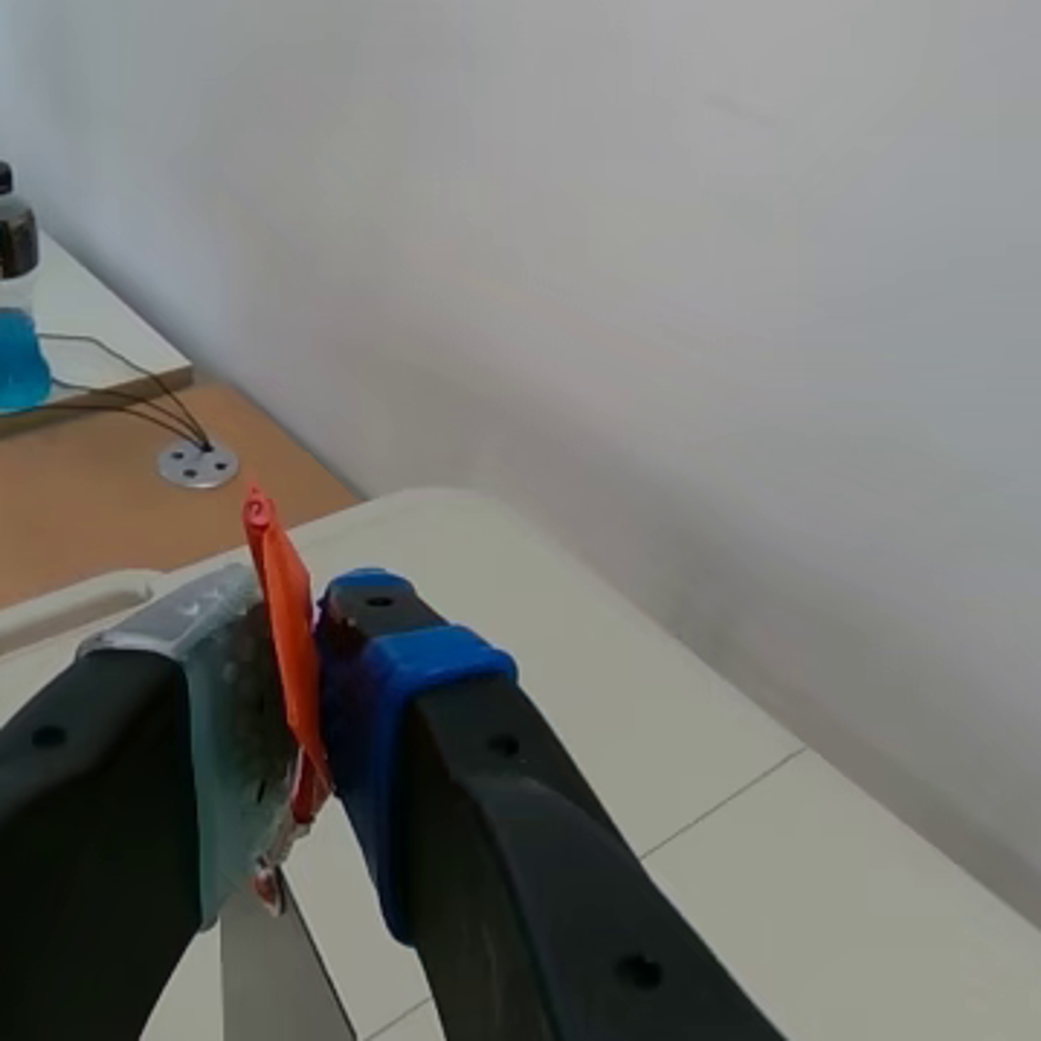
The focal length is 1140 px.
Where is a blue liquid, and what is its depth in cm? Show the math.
Location: (13, 372)
Edges: (13, 311), (13, 410)
Size in the image = 410 - 311 = 99 px
Real size ≈ 9.1 cm
Depth = focal length * real size / size in the image = 1140 * 9.1 / 99 = 104.8 cm
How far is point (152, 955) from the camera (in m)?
0.099
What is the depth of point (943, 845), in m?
0.686
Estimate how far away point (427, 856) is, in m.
0.096
